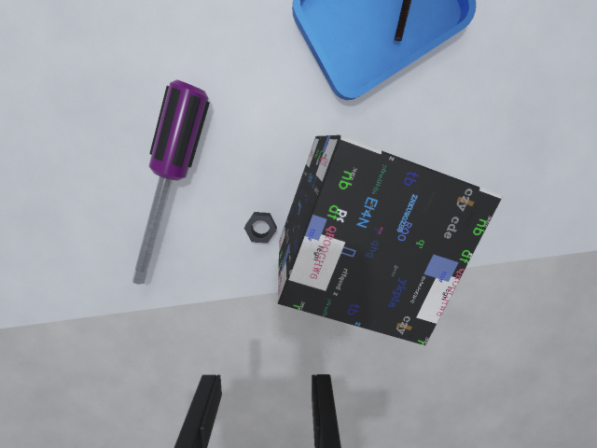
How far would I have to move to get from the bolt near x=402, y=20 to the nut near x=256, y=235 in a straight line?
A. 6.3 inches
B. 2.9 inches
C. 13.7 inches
A
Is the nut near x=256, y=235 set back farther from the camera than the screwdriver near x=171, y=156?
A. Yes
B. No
A
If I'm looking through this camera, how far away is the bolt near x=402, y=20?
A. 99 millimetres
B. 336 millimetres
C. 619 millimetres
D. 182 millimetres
D
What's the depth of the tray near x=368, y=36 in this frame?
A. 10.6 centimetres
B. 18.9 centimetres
B
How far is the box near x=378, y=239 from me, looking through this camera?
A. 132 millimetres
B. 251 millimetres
A
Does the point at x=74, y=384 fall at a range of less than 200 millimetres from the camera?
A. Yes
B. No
B
